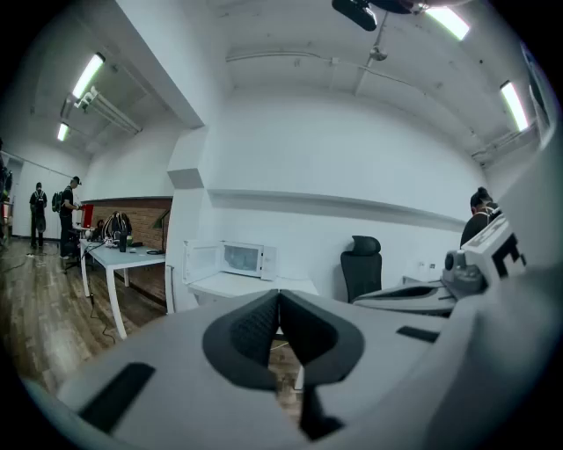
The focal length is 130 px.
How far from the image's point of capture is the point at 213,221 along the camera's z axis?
50.99 inches

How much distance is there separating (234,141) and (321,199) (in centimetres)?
106.6

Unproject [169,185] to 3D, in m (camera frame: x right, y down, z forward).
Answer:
(-1.340, -0.478, 1.270)

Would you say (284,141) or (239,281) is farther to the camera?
(284,141)

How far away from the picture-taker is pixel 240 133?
3.974ft

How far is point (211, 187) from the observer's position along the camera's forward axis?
116.7 cm

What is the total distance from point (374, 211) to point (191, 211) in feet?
5.981

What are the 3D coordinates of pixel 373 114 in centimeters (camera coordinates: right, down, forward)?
(112.7, -135.9, 115.0)

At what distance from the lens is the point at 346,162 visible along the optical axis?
1105 millimetres

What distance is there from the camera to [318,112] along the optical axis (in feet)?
3.903

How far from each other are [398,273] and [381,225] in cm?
57.8

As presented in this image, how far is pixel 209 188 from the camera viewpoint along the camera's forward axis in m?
1.168

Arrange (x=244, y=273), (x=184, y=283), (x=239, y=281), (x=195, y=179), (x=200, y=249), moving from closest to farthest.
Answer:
(x=184, y=283), (x=200, y=249), (x=239, y=281), (x=244, y=273), (x=195, y=179)

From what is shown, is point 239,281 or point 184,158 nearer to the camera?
point 239,281

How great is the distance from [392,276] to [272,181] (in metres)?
1.573

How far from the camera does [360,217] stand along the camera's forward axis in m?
1.204

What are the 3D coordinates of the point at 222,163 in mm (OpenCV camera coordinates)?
(-591, -608, 1186)

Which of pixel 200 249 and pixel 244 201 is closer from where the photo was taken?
pixel 200 249

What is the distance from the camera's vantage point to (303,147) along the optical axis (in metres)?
1.146

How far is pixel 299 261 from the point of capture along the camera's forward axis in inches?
47.31

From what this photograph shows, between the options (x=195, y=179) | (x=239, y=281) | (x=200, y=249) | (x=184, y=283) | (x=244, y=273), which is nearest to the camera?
(x=184, y=283)

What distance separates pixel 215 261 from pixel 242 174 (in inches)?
31.13

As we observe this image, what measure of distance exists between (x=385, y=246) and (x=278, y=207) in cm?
117.6
